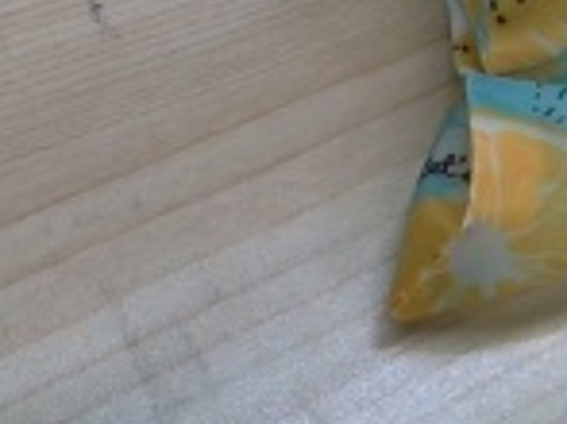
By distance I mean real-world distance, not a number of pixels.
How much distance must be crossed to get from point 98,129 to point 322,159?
0.144 feet

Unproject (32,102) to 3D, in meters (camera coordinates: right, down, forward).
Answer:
(-0.051, -0.022, 0.163)

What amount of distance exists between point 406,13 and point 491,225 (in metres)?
0.066

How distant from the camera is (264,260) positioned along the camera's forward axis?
150 mm

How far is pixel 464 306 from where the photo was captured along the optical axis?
142mm

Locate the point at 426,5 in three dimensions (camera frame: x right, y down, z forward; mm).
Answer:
(30, -44, 183)

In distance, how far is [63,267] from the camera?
0.146 meters

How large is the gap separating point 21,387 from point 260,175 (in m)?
0.058

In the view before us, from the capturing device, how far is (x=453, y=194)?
0.462 ft

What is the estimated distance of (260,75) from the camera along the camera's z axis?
0.171 metres

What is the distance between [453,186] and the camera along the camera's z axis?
14.3 cm

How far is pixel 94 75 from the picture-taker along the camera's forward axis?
0.168 metres

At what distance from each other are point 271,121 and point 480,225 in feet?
0.161

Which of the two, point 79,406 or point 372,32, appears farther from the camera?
point 372,32

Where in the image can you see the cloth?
(522, 221)

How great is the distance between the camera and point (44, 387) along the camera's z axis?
0.443ft

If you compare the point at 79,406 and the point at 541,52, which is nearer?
the point at 79,406
